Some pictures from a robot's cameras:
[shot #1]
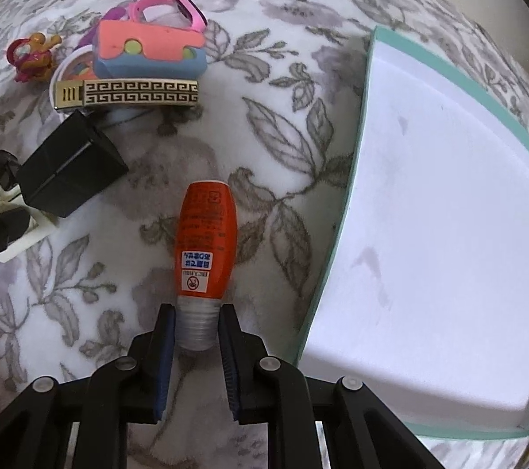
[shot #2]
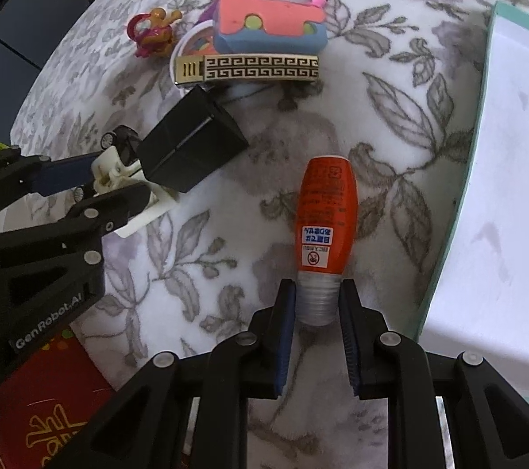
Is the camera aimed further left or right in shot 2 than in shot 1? Left.
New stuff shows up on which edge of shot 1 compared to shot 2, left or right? Right.
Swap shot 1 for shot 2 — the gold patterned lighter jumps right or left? Right.
